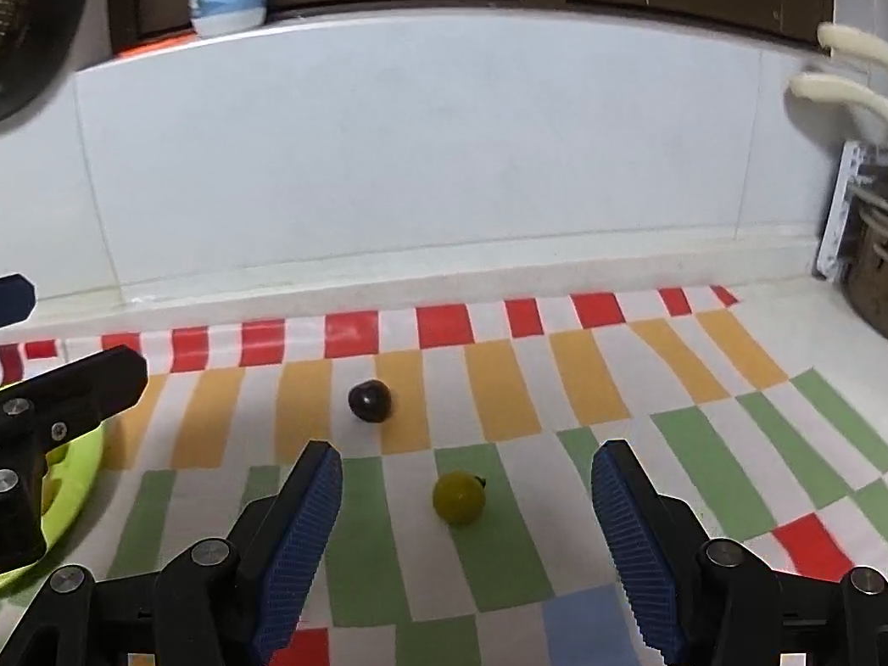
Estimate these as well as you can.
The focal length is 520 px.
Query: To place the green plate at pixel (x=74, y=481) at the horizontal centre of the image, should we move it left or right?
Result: right
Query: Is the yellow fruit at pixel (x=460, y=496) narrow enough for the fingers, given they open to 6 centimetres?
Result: yep
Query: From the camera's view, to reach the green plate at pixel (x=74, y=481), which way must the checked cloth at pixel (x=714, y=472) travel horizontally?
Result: left
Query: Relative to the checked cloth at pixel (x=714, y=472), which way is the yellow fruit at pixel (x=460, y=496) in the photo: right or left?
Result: left
